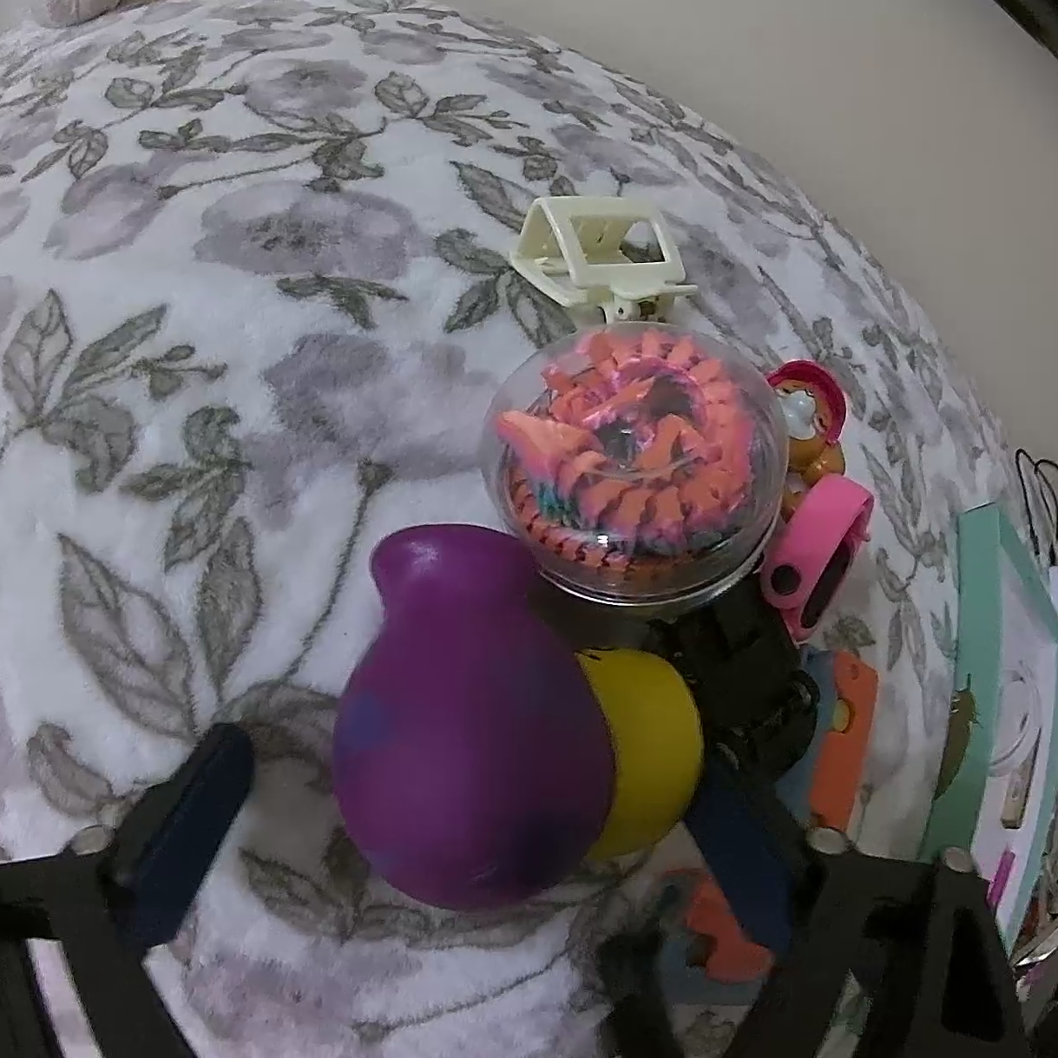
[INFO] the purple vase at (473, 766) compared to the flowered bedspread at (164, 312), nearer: purple vase
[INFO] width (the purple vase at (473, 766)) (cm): 4.3
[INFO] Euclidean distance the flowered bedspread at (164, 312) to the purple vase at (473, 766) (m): 0.149
